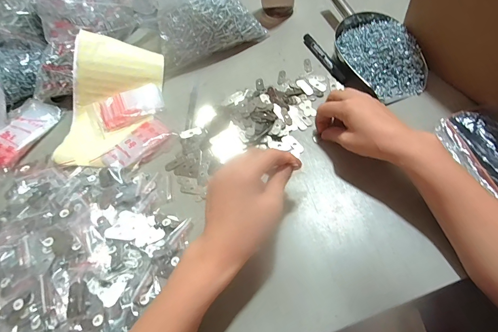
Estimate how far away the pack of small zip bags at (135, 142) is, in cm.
44.7
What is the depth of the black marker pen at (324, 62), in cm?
54.1
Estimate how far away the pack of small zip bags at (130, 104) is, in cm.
49.1
